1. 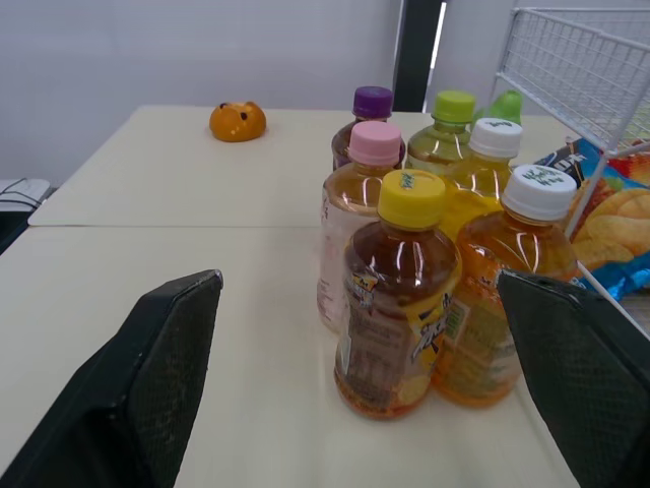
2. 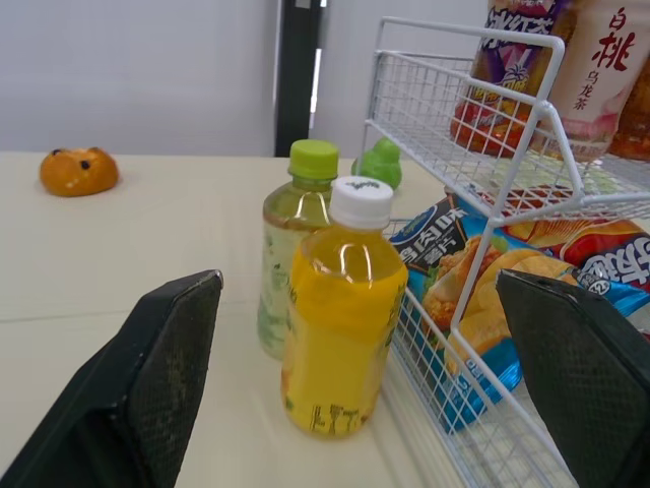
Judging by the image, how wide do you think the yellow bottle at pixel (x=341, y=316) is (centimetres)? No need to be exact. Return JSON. {"value_cm": 6}
